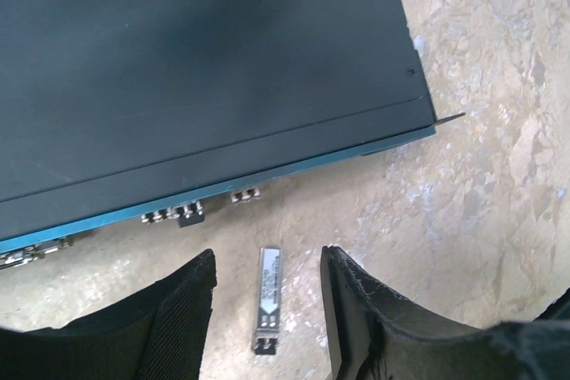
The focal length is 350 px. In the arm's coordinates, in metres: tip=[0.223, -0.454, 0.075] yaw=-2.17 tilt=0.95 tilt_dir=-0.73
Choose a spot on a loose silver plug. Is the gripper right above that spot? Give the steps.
Loose silver plug: pixel (269, 294)
Spot straight below the gripper: (259, 246)
Gap right in the picture ≈ 0.005 m
Gap up in the picture ≈ -0.027 m
Picture right, in the arm's axes = (cos(yaw), sin(yaw)) = (cos(-2.17), sin(-2.17)) = (-0.564, -0.826)
Picture up, in the arm's axes = (-sin(yaw), cos(yaw)) = (0.826, -0.564)
Move = gap right · picture right + gap up · picture up = 0.005 · (-0.564, -0.826) + (-0.027) · (0.826, -0.564) = (-0.025, 0.011) m
Goal = tip + move = (0.223, -0.454) + (-0.025, 0.011) = (0.198, -0.443) m
Length of the move = √((-0.025)² + 0.011²) = 0.027 m
Lined up (within 0.02 m)? 0.027 ≥ 0.02, so no
